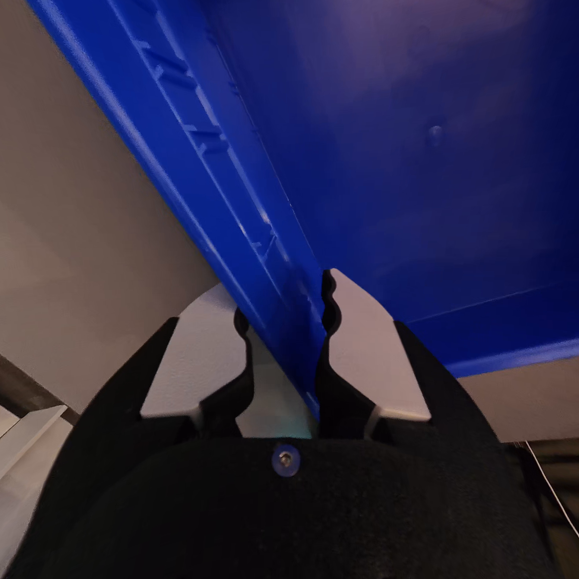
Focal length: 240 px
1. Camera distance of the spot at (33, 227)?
197 mm
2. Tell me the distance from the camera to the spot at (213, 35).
125 mm
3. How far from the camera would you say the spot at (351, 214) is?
167 mm
